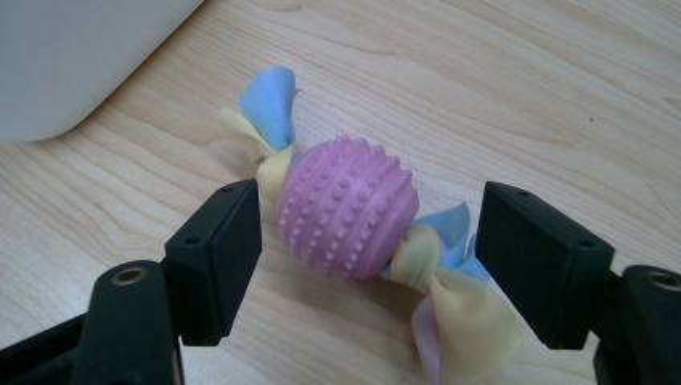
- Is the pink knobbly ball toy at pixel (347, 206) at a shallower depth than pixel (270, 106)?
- Yes.
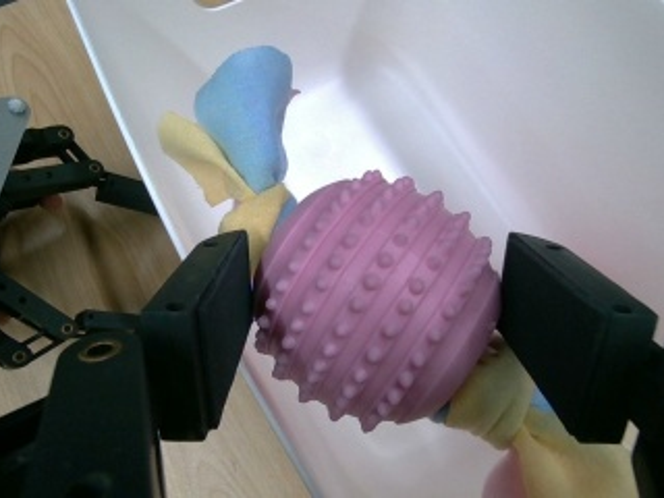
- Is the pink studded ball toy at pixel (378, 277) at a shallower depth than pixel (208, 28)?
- Yes.
